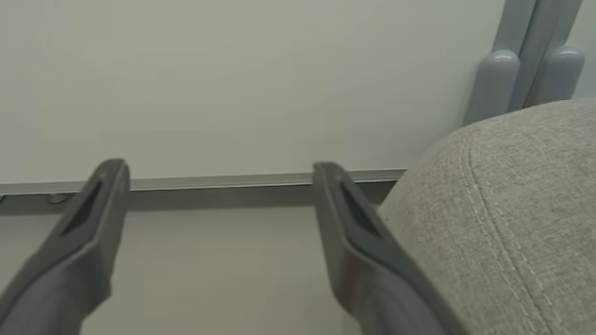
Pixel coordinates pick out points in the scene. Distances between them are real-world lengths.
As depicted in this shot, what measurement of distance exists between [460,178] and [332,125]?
0.318 metres

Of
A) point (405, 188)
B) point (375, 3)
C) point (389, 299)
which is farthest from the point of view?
point (375, 3)

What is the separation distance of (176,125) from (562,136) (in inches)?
15.43

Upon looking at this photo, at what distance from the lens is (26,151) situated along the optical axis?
0.527 m

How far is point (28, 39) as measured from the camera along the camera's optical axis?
43.5cm

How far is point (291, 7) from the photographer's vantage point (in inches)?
17.90

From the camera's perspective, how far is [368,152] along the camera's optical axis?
0.586m

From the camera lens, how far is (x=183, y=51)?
46.8 centimetres

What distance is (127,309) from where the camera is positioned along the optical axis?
521 millimetres

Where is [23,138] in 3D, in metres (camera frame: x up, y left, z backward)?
(0.034, 0.335, -0.515)

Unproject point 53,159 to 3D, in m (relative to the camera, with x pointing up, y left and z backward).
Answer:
(0.009, 0.307, -0.539)

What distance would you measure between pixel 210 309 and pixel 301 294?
4.14 inches

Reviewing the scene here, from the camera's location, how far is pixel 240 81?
501 mm

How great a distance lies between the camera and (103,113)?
50.5 cm

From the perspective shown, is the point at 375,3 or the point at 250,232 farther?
the point at 250,232

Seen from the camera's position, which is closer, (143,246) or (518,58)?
(518,58)

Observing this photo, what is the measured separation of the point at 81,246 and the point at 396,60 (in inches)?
18.49

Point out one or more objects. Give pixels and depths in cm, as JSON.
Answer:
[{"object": "seat", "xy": [592, 232], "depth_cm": 19.2}]
